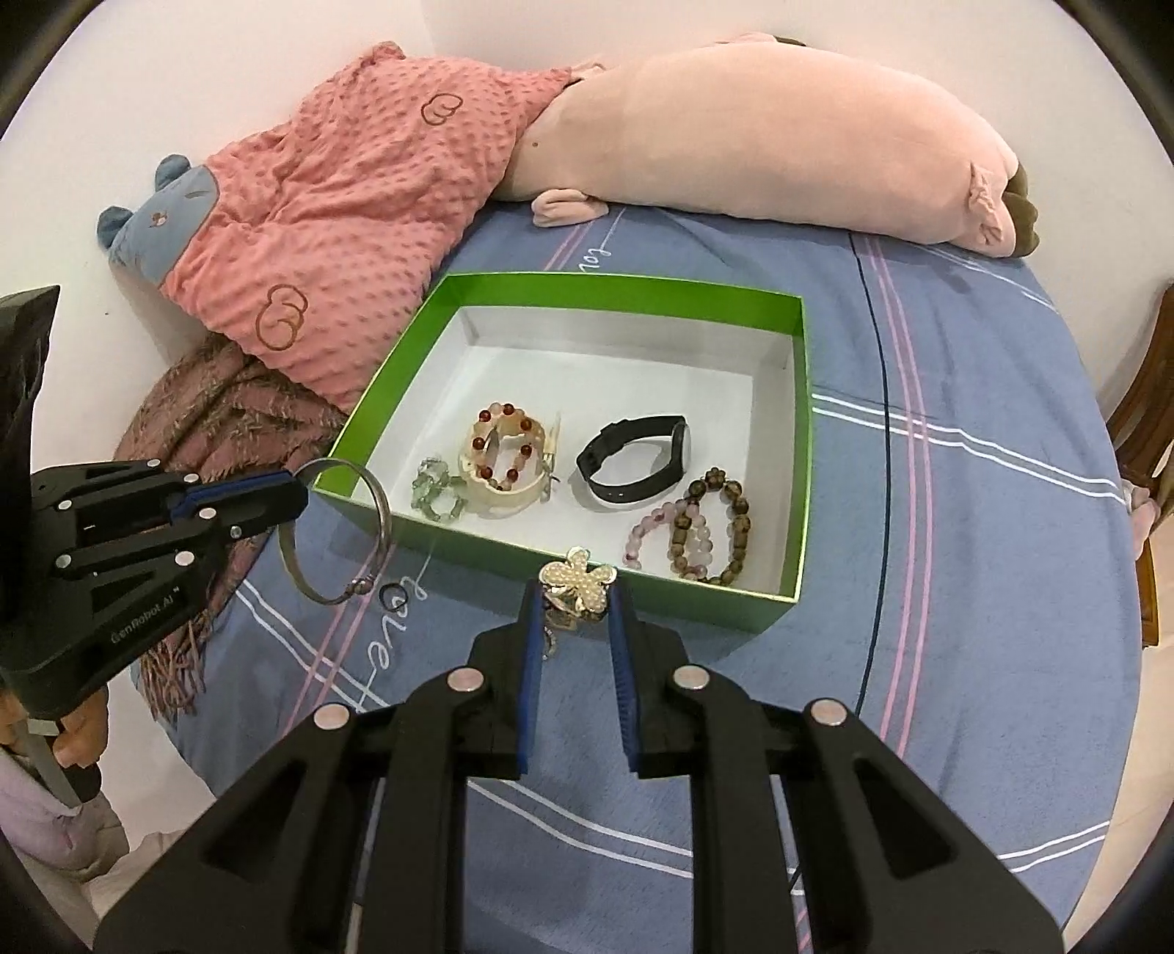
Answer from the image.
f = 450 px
**Does the black watch fit in 0.034 m of space side to side? True or false?**
False

**how far away is the green box from the camera in this shot
Reply in plain English.**
Roughly 0.339 m.

